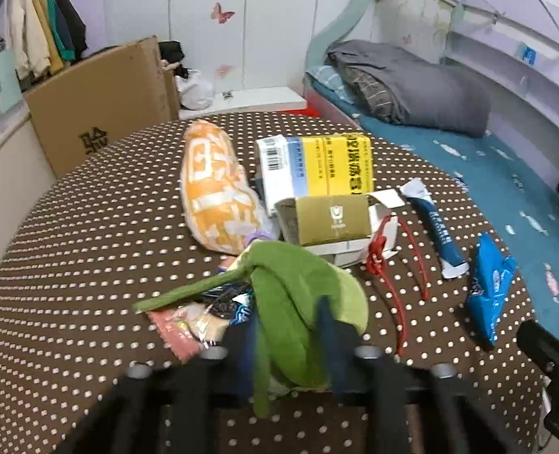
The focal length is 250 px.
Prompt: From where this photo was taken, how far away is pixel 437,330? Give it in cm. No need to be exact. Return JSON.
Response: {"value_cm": 13}

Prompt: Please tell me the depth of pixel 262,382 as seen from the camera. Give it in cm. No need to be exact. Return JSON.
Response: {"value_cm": 9}

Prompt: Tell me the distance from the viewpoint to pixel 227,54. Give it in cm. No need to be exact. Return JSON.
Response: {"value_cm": 115}

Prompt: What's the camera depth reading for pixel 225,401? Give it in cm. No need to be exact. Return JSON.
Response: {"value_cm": 6}

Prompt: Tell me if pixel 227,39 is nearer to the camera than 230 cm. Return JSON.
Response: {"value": true}

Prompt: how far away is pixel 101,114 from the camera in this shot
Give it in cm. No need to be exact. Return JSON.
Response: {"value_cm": 58}

